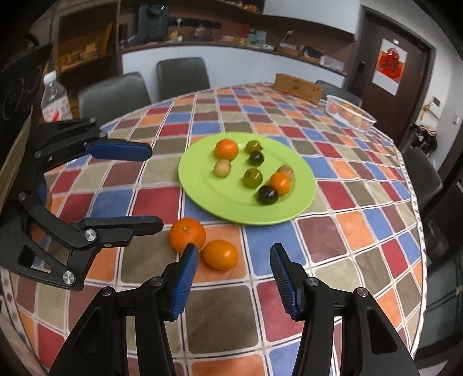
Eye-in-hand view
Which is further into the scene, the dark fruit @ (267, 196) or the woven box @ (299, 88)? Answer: the woven box
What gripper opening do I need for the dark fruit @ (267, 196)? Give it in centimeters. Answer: 2.8 cm
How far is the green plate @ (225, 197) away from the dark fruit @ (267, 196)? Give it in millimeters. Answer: 57 mm
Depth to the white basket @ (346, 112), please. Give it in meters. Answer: 0.589 m
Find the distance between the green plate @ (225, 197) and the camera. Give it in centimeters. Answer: 24.6 cm
